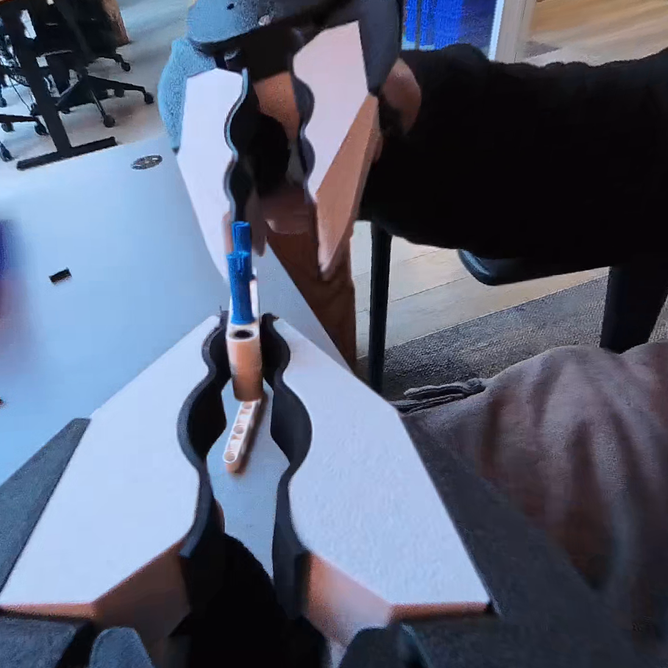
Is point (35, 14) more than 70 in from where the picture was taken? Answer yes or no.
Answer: yes
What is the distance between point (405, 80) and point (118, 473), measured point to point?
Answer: I'd say 257 mm.
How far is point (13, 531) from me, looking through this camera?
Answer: The depth is 64 mm.
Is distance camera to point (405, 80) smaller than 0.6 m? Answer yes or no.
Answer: yes
